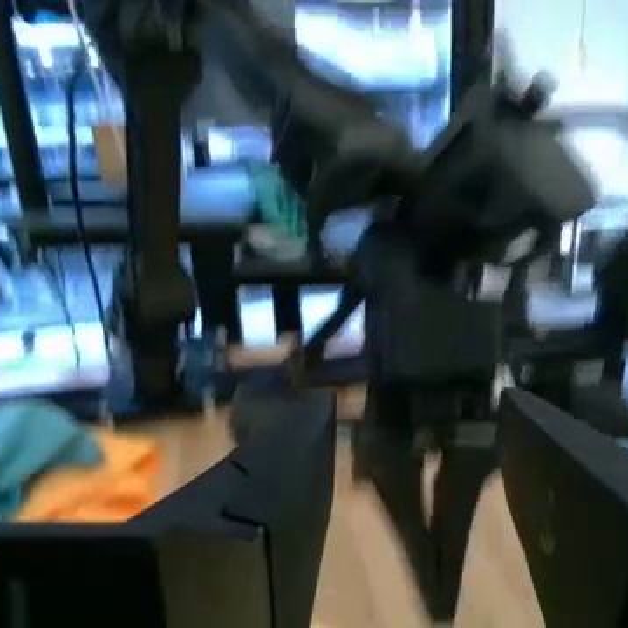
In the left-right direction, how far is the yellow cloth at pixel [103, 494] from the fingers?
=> 230 millimetres to the left
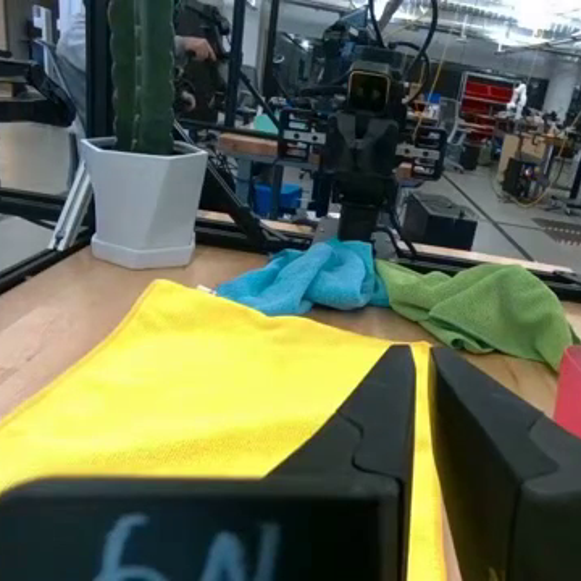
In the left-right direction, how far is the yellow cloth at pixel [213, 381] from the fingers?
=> 134 millimetres to the left
